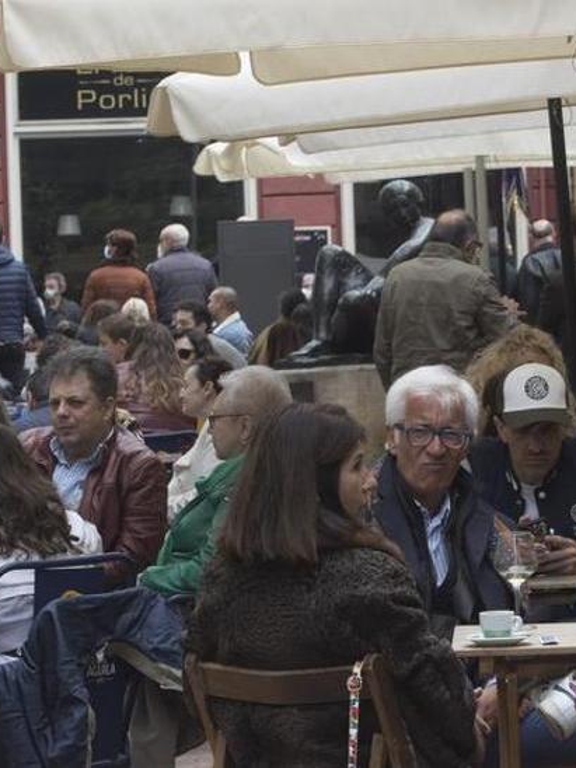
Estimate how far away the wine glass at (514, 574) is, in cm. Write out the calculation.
Edge pixels: (527, 532), (514, 610)
Physical span: about 20.2 cm
Apparent span = sqrt((527 - 514)^2 + (610 - 532)^2) = 79 px
Focal length: about 2890 px
Distance from the camera = focal length * physical span / apparent span = 2890 * 20.2 / 79 = 739.0 cm
